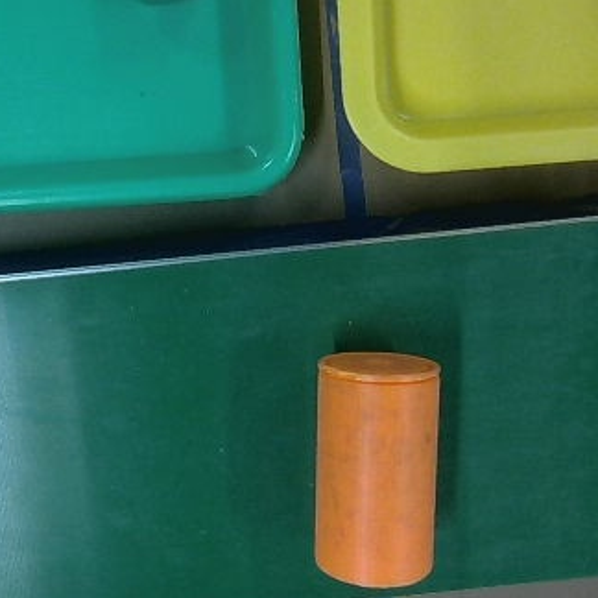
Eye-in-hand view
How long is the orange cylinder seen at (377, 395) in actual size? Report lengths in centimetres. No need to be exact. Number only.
9
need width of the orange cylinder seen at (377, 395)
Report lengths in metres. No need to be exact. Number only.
0.04
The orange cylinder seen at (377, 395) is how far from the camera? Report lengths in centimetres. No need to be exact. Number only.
31
